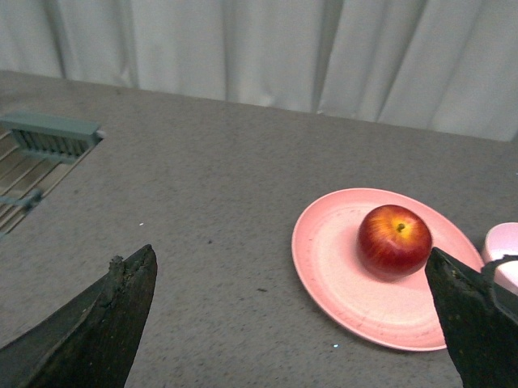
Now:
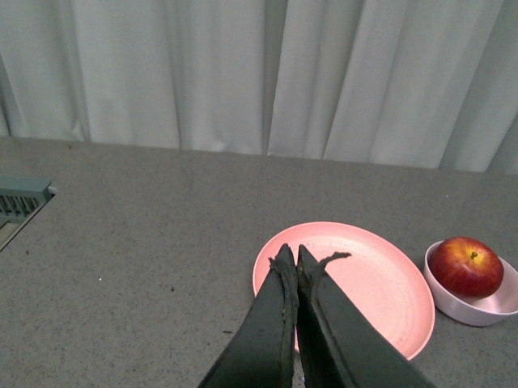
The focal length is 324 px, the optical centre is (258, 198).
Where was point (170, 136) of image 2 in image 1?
[217, 87]
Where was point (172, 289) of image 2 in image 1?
[210, 242]
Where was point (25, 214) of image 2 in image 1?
[75, 156]
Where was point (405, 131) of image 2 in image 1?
[478, 96]
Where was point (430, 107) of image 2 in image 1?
[516, 69]
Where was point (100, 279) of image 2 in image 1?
[141, 224]
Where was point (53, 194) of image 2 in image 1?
[102, 138]
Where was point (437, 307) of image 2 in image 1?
hidden
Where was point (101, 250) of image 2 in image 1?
[144, 197]
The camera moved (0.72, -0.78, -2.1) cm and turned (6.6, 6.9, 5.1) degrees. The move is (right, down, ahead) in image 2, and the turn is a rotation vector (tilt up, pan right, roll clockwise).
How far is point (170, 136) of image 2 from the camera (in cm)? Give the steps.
Same point in image 1: (217, 87)
Lens distortion: small
Without the rotation = (217, 87) rotated by (-6.6, -6.9, -5.1) degrees = (170, 131)
Parallax in y = 131 - 136 = -5 px, too small to triangulate
Estimated depth ~ 72.3 cm
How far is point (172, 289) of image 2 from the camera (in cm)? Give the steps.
Same point in image 1: (210, 242)
Lens distortion: small
Without the rotation = (210, 242) rotated by (-6.6, -6.9, -5.1) degrees = (174, 289)
Parallax in x = 174 - 172 = 2 px, too small to triangulate
Estimated depth ~ 41.8 cm
